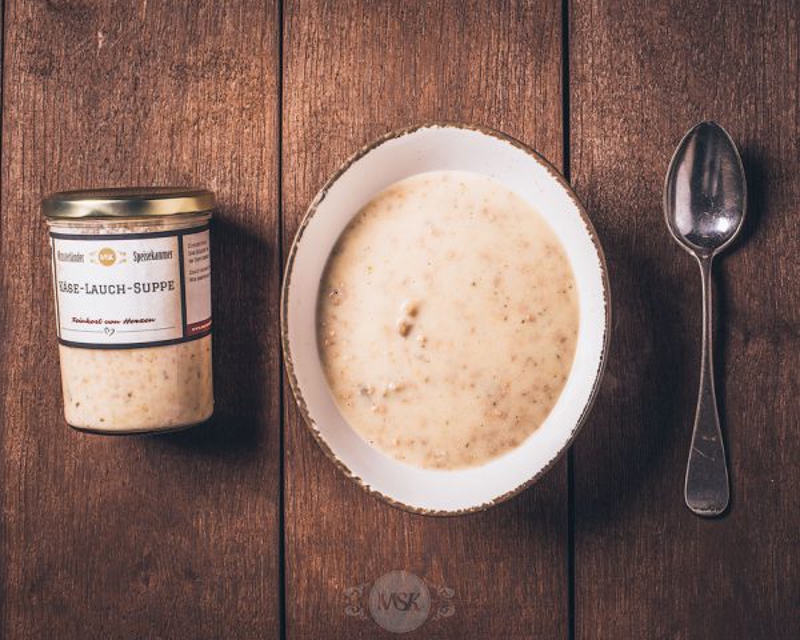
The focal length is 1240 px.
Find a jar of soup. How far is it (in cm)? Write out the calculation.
Location: (134, 306)
Edges: (126, 191), (139, 431)
Apparent span = sqrt((139 - 126)^2 + (431 - 191)^2) = 240 px
True span: about 11.6 cm
Distance from the camera = focal length * true span / apparent span = 1240 * 11.6 / 240 = 59.9 cm
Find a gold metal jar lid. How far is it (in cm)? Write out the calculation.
Location: (127, 203)
Edges: (42, 206), (215, 199)
Apparent span = sqrt((215 - 42)^2 + (206 - 199)^2) = 173 px
True span: about 8.2 cm
Distance from the camera = focal length * true span / apparent span = 1240 * 8.2 / 173 = 58.8 cm
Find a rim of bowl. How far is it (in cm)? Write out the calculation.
Location: (286, 320)
Edges: (424, 515), (456, 123)
Apparent span = sqrt((456 - 424)^2 + (515 - 123)^2) = 393 px
True span: about 19.3 cm
Distance from the camera = focal length * true span / apparent span = 1240 * 19.3 / 393 = 60.9 cm
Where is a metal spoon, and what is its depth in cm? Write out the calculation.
Location: (704, 238)
Edges: (704, 123), (707, 515)
Apparent span = sqrt((707 - 704)^2 + (515 - 123)^2) = 392 px
True span: about 20.3 cm
Distance from the camera = focal length * true span / apparent span = 1240 * 20.3 / 392 = 64.2 cm
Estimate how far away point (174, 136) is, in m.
0.653
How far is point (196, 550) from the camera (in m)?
0.661
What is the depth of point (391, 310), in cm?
62.4
